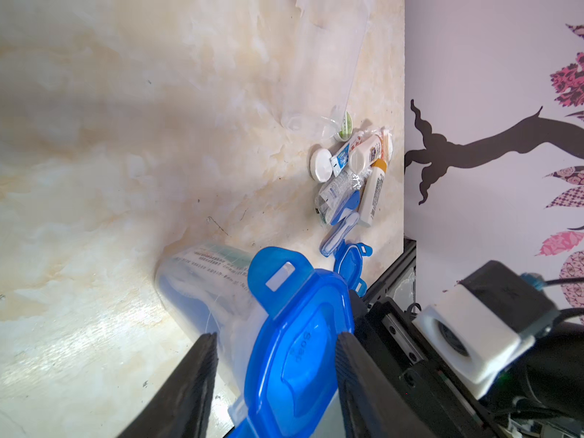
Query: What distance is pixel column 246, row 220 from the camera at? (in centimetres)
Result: ~27.2cm.
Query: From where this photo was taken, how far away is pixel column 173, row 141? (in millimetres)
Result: ~201mm.
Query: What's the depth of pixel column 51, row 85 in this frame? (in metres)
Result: ~0.141m.
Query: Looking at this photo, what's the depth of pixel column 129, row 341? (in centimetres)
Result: ~19.6cm.
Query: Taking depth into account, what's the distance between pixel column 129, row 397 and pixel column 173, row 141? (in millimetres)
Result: ~207mm.
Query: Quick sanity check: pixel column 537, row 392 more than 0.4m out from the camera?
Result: No.
